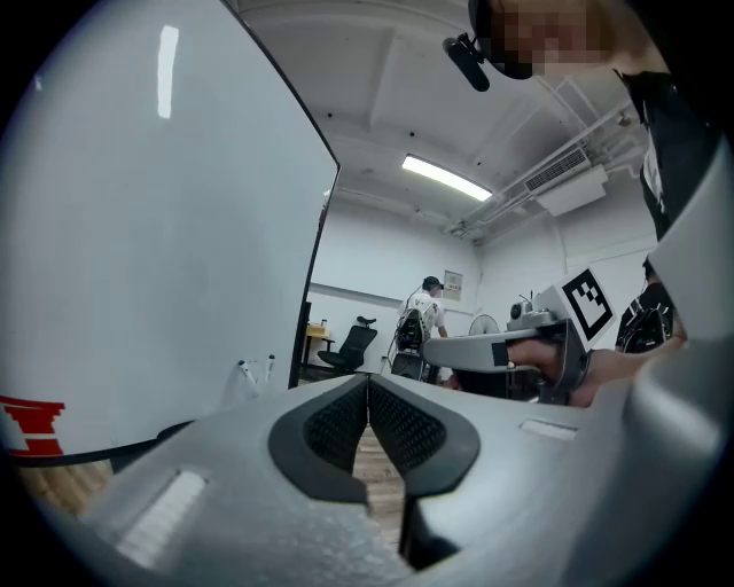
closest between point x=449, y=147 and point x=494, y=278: Point x=449, y=147.
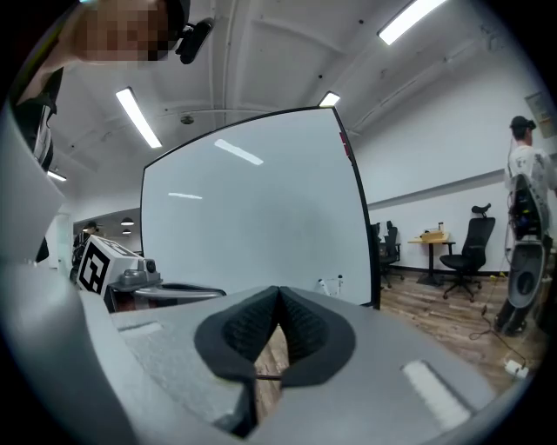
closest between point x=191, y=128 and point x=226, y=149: Point x=226, y=149.
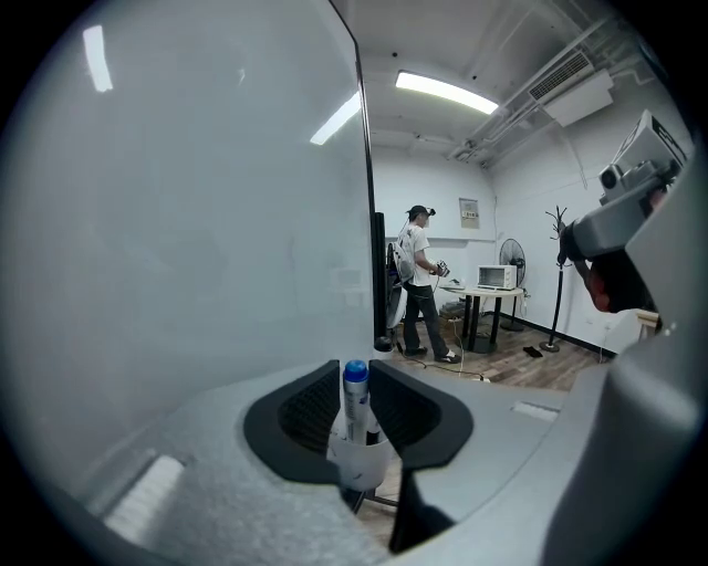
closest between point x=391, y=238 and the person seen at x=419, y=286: The person seen at x=419, y=286.
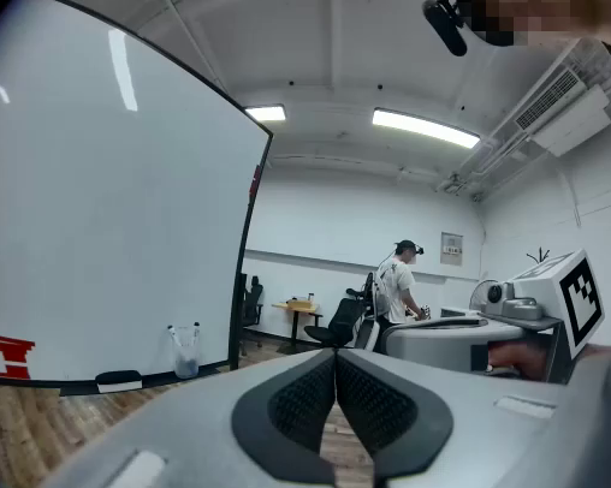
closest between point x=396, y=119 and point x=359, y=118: Point x=396, y=119.
